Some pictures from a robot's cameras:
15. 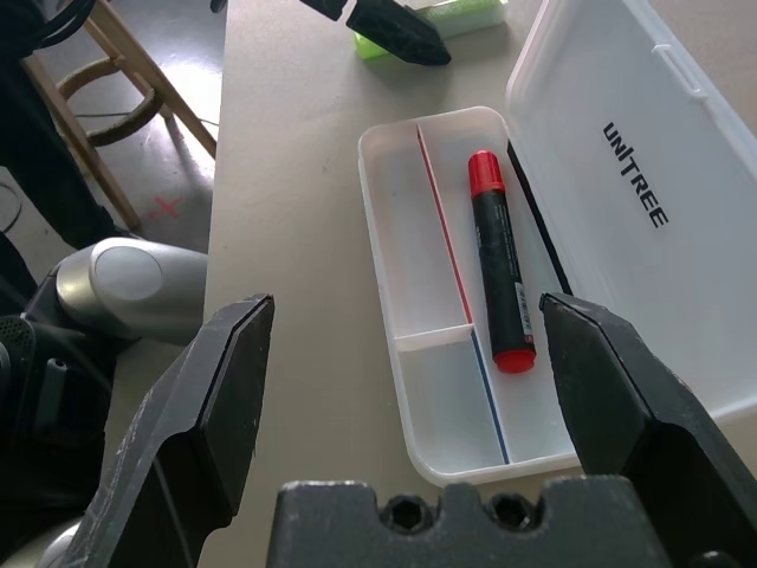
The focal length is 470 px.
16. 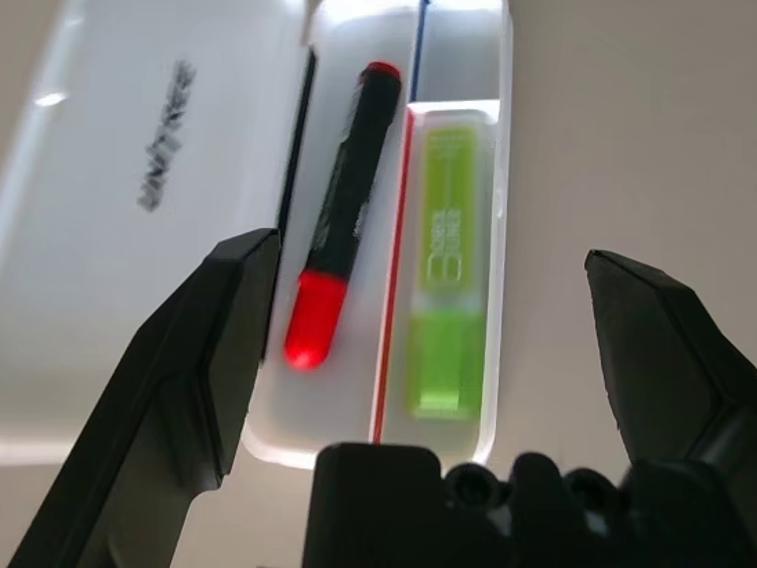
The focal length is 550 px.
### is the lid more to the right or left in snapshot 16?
left

